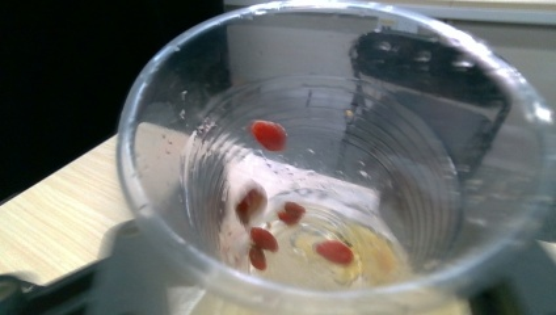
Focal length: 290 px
What distance is there between the point at (99, 189) and the point at (25, 238) in millimetres? Number only.
Answer:
114
What's the range from the camera to the point at (59, 251) in millimetres? Number only.
Answer:
394
which of the point at (99, 189) and the point at (87, 232) does the camera see from farther away
Answer:
point at (99, 189)
Distance from camera to the point at (81, 234): does it exceed 300 millimetres?
Answer:
yes
please estimate depth for the point at (19, 231)
In millimetres, please. Number only.
Answer:
425
